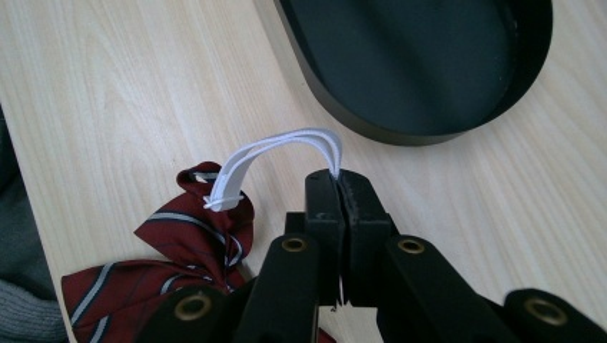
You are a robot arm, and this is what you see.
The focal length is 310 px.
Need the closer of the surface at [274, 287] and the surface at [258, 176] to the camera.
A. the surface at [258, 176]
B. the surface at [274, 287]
B.
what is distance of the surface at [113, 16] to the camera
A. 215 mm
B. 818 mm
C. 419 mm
A.
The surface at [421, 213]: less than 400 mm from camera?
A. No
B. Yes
B.
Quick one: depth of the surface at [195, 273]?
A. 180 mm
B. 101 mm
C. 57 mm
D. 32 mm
A.
